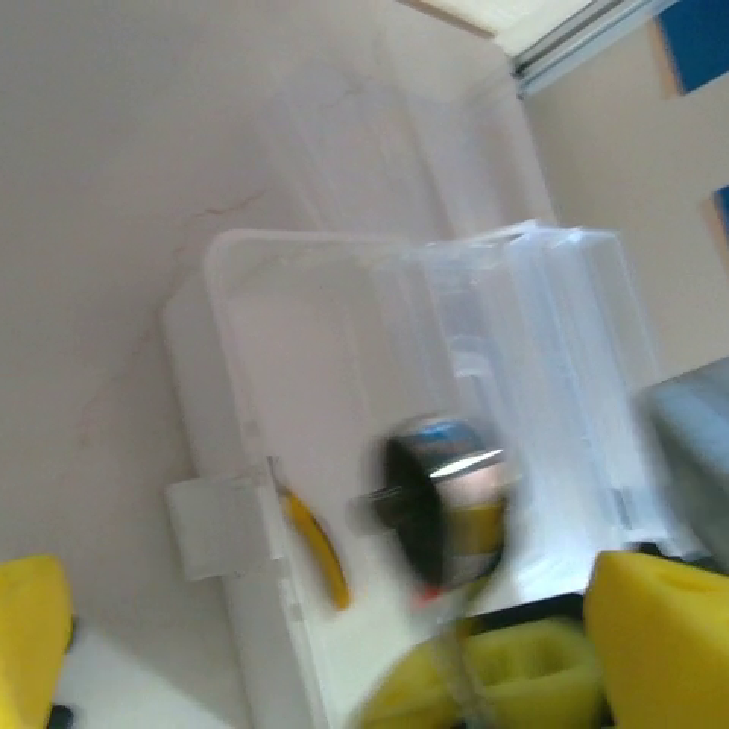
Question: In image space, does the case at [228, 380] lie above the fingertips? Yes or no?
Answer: Yes.

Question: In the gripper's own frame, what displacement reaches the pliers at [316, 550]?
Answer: 0.3cm to the left, 17.5cm down, 19.5cm forward.

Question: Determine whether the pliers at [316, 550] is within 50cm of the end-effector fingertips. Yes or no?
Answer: Yes.

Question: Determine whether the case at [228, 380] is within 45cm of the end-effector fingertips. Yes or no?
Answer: Yes.

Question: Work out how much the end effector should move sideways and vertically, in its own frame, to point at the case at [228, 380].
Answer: 4.2cm to the left, 5.1cm down.

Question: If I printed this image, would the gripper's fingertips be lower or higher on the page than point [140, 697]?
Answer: Higher.

